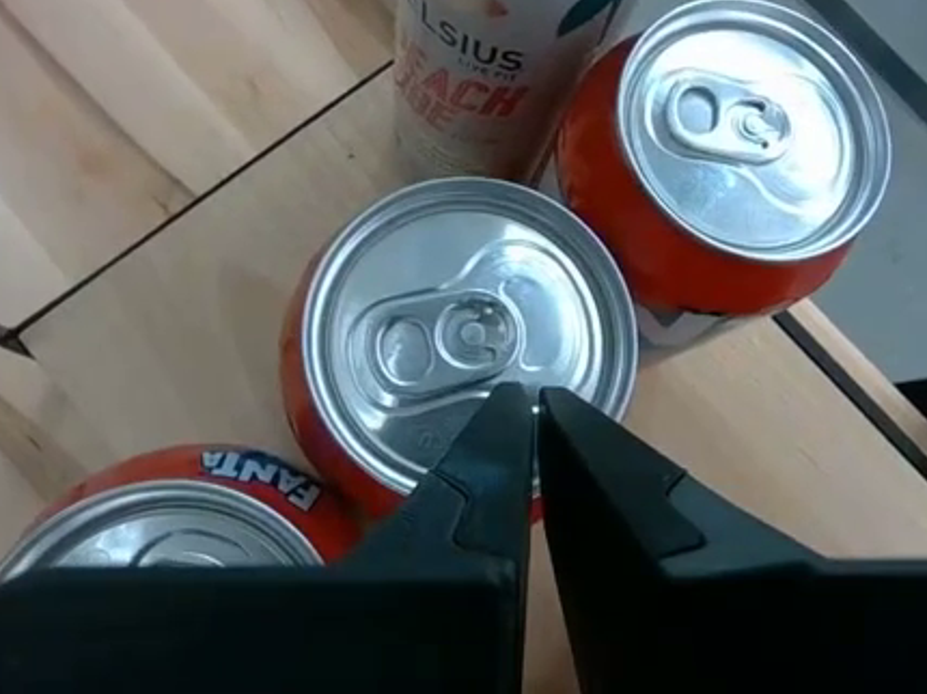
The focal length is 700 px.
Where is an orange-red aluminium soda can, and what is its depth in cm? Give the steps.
Pixel: (727, 147)
Edges: (653, 24), (803, 295)
Span in the image = sqrt((803 - 653)^2 + (295 - 24)^2) = 310 px
Real span: about 5.9 cm
Depth = focal length * real span / span in the image = 700 * 5.9 / 310 = 13.3 cm
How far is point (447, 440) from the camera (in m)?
0.109
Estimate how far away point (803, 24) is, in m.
0.136
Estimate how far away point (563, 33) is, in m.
0.143
